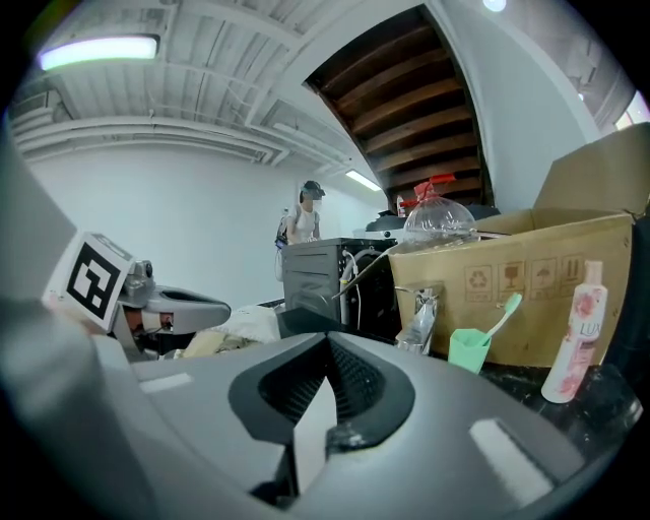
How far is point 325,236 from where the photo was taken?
2868 millimetres

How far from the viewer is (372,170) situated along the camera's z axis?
1.69 m

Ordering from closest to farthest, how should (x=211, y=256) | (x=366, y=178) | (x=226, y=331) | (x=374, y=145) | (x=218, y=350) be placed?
(x=218, y=350)
(x=226, y=331)
(x=374, y=145)
(x=211, y=256)
(x=366, y=178)

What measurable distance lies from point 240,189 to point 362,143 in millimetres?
1711

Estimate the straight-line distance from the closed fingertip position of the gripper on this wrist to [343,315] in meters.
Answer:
0.57

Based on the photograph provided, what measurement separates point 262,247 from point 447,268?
2.17 m

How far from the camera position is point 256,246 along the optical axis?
202.2cm

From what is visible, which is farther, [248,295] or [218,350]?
[248,295]

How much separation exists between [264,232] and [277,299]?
100.2 centimetres

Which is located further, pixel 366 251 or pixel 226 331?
pixel 366 251

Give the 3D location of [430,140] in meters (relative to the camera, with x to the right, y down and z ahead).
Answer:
(1.054, -1.202, 1.176)

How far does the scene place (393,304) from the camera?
96.6 cm

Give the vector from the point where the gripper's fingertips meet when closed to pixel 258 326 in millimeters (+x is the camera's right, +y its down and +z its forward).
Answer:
(-153, 108, 214)

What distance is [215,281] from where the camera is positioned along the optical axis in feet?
5.40

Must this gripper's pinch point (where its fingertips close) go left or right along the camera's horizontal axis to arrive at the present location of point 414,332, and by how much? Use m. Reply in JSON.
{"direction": "right", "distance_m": 0.134}

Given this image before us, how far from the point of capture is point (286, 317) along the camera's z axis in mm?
544

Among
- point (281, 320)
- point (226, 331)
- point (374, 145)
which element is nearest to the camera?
point (226, 331)

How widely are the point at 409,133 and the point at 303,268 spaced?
63.19 inches

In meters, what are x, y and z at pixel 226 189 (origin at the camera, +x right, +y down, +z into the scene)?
(-1.376, -0.929, 1.779)

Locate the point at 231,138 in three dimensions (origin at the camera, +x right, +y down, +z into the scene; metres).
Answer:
(-1.221, -1.502, 1.460)

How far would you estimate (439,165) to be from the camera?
1.32 meters

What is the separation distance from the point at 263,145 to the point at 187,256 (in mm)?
1736

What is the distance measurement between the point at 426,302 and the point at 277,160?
8.574ft

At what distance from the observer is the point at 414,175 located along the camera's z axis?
1542mm

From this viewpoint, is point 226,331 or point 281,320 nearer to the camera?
point 226,331

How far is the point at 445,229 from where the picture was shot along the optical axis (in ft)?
1.19

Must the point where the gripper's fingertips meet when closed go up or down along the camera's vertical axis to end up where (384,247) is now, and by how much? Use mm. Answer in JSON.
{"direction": "up", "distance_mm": 115}
